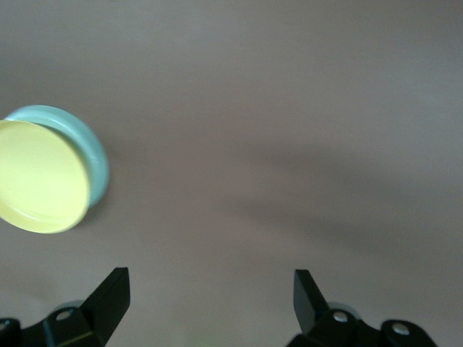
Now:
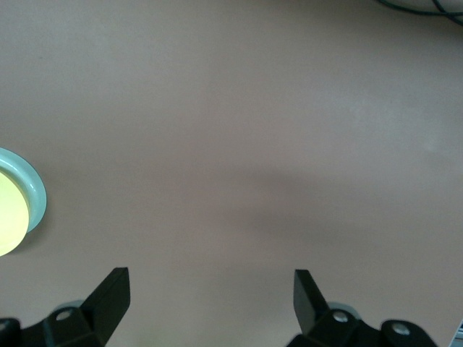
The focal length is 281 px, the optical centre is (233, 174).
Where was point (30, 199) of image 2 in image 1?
[90, 170]
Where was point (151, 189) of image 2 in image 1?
[226, 173]
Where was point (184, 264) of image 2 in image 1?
[253, 264]
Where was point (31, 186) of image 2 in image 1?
[92, 156]
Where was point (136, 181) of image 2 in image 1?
[210, 161]
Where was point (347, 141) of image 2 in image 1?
out of view
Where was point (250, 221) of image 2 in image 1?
[342, 224]
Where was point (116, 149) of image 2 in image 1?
[190, 120]
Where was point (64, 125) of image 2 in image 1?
[132, 86]
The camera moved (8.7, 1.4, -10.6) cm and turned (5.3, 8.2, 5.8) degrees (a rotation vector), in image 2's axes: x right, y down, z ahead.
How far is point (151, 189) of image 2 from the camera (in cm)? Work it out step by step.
Match in image 1: (226, 173)
Lens distortion: small
Without the rotation = (226, 173) rotated by (-5.3, -8.2, -5.8) degrees = (187, 202)
Disparity in x = 187 - 151 = 36 px
Pixels from centre = 187 - 233 = -46 px
Depth = (focal length * move right - pixels from centre * move ahead) / disparity = (281 * 8.7 - (-46) * (-10.6)) / 36 = (2444.7 - 487.6) / 36 = 1957.1 / 36 = 54.4 cm
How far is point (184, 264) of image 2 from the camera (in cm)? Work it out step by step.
Match in image 1: (253, 264)
Lens distortion: small
Without the rotation = (253, 264) rotated by (-5.3, -8.2, -5.8) degrees = (223, 293)
Disparity in x = 223 - 184 = 39 px
Pixels from centre = 223 - 233 = -10 px
Depth = (focal length * move right - pixels from centre * move ahead) / disparity = (281 * 8.7 - (-10) * (-10.6)) / 39 = (2444.7 - 106) / 39 = 2338.7 / 39 = 60.0 cm
